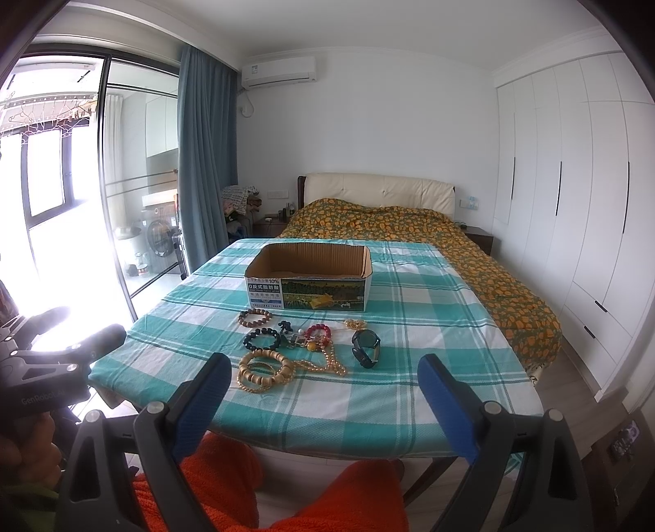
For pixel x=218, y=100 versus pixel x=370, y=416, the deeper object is pixel x=218, y=100.
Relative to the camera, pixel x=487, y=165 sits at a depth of 7 feet.
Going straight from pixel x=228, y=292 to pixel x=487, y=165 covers 10 feet.
